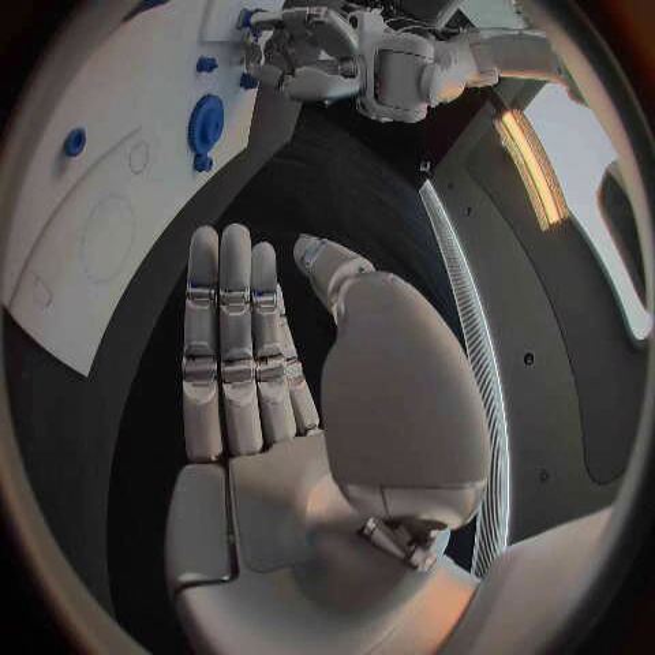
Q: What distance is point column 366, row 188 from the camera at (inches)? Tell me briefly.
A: In this image, the depth of point column 366, row 188 is roughly 56.2 inches.
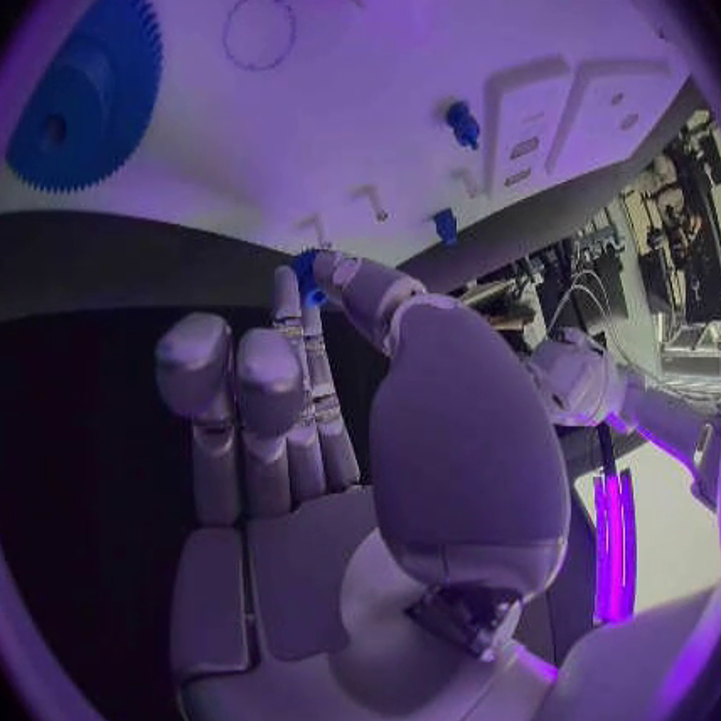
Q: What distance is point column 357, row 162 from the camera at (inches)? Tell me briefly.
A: In this image, the depth of point column 357, row 162 is roughly 4.3 inches.
